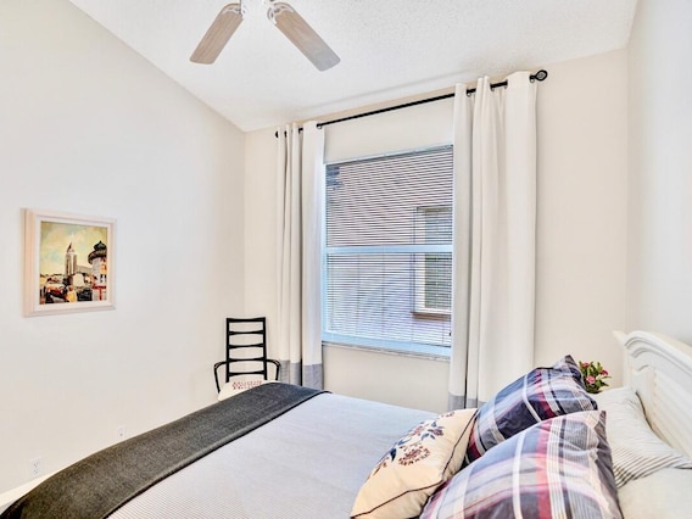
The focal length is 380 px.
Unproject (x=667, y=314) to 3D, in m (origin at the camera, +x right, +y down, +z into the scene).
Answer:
(1.23, 0.21, 1.52)

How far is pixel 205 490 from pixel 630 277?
2349mm

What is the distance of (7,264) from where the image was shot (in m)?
2.05

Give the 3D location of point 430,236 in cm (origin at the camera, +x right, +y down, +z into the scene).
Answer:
(64, -17, 293)

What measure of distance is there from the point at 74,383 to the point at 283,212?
1.94m

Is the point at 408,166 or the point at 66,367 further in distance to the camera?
the point at 408,166

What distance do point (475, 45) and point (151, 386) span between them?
324 centimetres

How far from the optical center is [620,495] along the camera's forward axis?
92cm

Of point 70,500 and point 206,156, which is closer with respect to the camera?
point 70,500

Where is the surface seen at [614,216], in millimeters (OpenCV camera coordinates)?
(1580, -255, 2307)

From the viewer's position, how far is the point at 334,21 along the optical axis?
7.38ft

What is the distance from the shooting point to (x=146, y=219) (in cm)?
282

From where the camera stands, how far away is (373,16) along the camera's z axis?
2185 millimetres

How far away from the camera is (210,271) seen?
3345mm

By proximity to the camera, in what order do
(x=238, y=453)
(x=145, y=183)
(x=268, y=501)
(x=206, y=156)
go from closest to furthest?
(x=268, y=501)
(x=238, y=453)
(x=145, y=183)
(x=206, y=156)

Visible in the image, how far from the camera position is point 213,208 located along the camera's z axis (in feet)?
11.1

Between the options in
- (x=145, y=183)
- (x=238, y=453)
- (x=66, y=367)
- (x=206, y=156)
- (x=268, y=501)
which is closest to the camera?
(x=268, y=501)

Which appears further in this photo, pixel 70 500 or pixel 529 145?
pixel 529 145

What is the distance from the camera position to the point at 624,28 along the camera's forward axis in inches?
83.7

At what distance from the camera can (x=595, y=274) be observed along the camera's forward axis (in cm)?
235

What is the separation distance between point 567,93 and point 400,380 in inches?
89.0

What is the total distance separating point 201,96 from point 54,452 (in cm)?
278

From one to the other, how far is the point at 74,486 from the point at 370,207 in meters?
2.52
